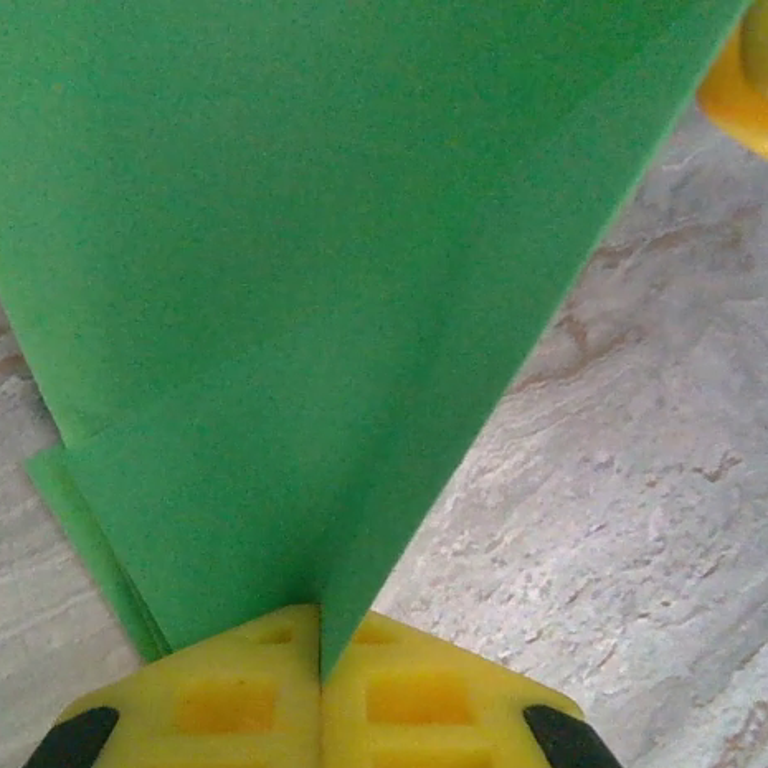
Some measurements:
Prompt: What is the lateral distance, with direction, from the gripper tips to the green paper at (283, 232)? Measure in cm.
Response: Probably 0.5 centimeters left.

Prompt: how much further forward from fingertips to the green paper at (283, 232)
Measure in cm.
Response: Looks like 2.1 centimeters.

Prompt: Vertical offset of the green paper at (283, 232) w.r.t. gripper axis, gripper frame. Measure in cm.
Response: 5.4 centimeters up in the tool frame.

